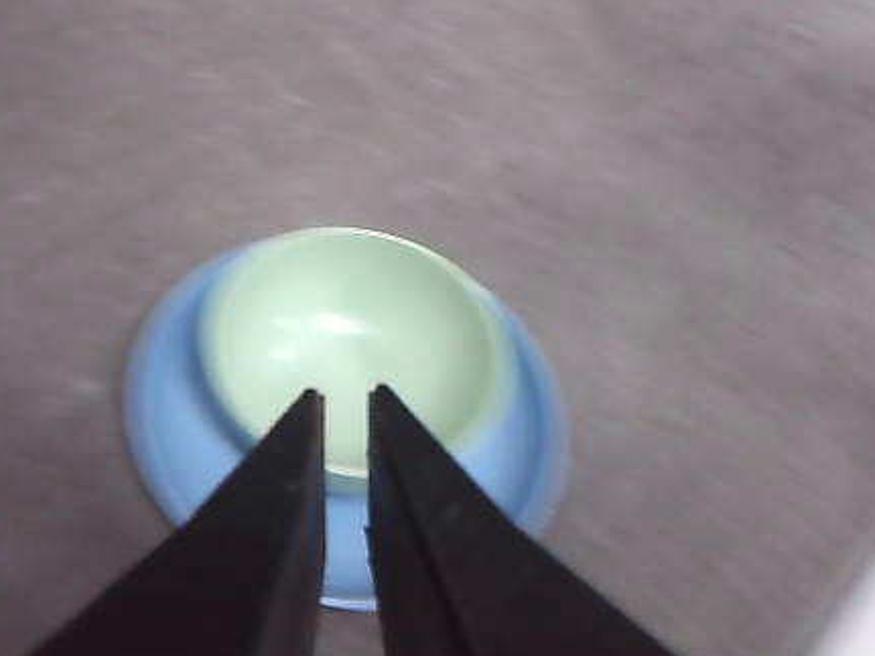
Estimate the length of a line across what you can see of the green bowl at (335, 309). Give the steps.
Physical span ≈ 14.3 cm
Opposite edges: (226, 274), (483, 427)
Apparent span = sqrt((483 - 226)^2 + (427 - 274)^2) = 299 px
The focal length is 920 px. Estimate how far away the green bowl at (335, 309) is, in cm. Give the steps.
Depth = focal length * physical span / apparent span = 920 * 14.3 / 299 = 44.0 cm
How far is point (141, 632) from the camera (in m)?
0.07
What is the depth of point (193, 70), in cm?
63.7
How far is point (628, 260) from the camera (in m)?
0.55
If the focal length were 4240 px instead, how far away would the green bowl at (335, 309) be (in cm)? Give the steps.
Depth = focal length * physical span / apparent span = 4240 * 14.3 / 299 = 202.8 cm
